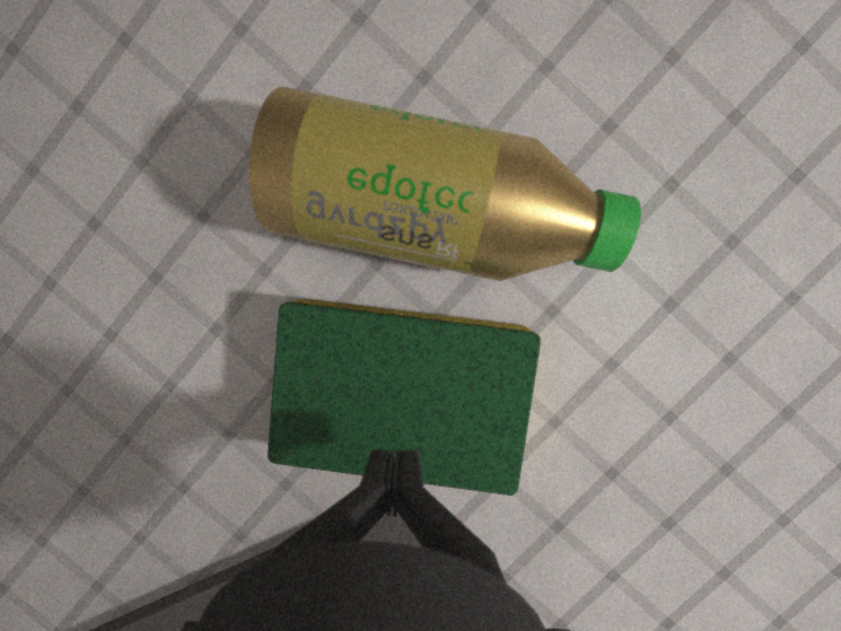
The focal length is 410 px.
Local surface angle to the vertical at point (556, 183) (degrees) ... 54
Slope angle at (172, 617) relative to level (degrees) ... 0
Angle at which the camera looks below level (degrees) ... 83
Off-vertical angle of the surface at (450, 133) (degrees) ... 48
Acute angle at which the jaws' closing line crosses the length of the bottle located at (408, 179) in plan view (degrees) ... 11
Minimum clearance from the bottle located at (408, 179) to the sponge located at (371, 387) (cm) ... 2
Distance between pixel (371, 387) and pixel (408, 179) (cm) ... 9
